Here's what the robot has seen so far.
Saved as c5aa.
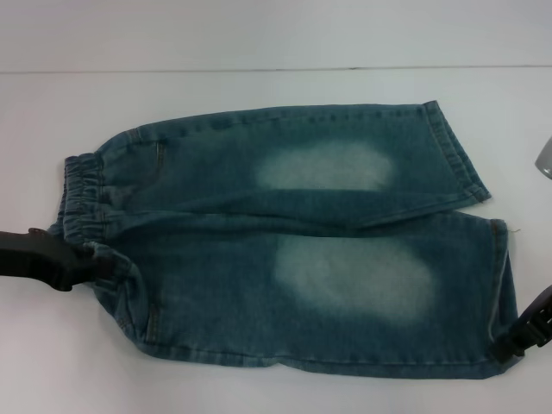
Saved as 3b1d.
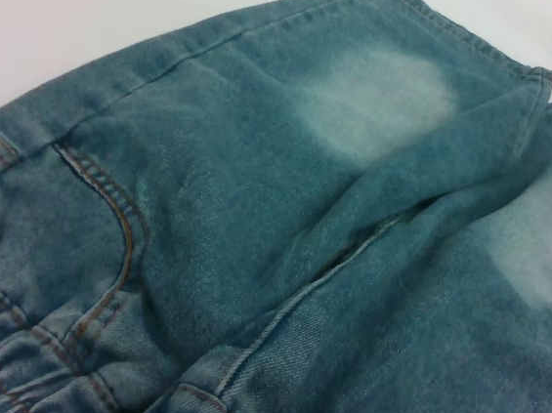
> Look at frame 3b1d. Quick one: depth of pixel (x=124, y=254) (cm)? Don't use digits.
twenty-five centimetres
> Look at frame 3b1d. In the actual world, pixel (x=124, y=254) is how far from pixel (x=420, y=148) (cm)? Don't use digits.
eighteen centimetres
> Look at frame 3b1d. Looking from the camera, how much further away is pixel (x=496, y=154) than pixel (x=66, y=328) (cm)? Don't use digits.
sixteen centimetres
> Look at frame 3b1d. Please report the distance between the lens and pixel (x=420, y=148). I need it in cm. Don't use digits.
thirty-four centimetres
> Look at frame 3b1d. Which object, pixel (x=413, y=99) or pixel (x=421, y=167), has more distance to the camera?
pixel (x=413, y=99)
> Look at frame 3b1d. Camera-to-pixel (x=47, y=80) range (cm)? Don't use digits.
thirty-one centimetres
